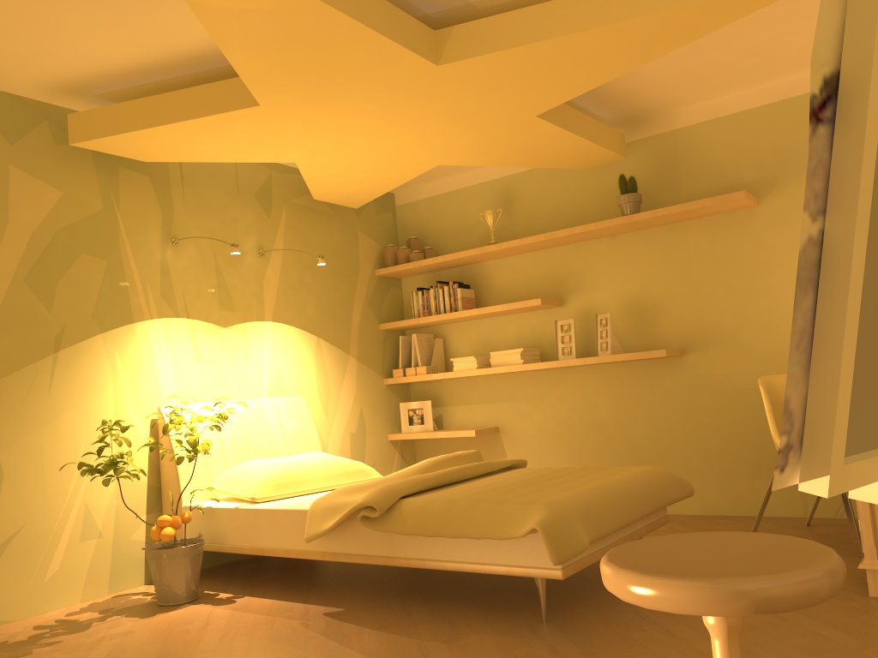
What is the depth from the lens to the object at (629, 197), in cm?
456.3
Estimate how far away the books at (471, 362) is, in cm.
521.6
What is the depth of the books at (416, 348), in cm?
548.2
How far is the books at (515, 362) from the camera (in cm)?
502.8
